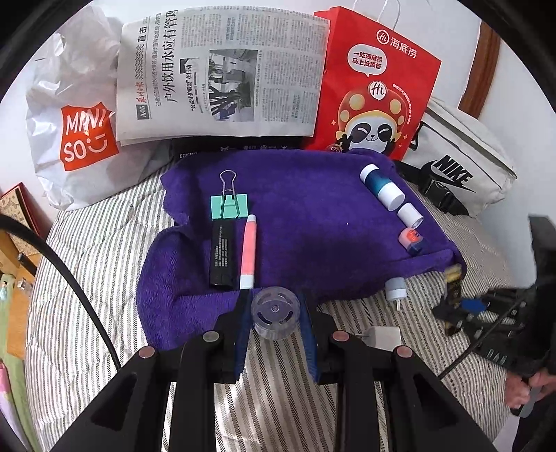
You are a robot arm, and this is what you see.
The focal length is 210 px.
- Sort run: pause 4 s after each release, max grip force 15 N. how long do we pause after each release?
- 4 s
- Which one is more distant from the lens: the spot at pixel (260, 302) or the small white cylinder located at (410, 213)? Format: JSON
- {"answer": "small white cylinder located at (410, 213)"}
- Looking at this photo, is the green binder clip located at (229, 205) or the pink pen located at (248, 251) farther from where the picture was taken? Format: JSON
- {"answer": "green binder clip"}
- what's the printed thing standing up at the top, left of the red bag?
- It's a folded newspaper.
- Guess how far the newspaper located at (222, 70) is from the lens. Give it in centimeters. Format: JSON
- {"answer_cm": 20}
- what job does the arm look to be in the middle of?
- It seems to be sorting or picking up small items in and around an open container.
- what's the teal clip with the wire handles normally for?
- holding sheets of paper together
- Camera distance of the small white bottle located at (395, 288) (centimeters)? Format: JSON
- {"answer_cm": 19}
